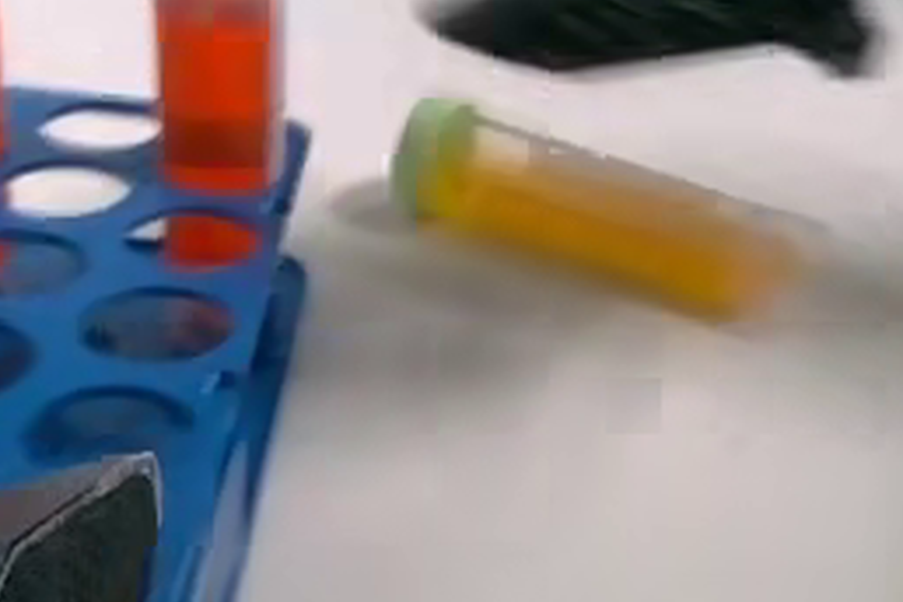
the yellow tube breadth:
33 millimeters
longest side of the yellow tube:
110 millimeters
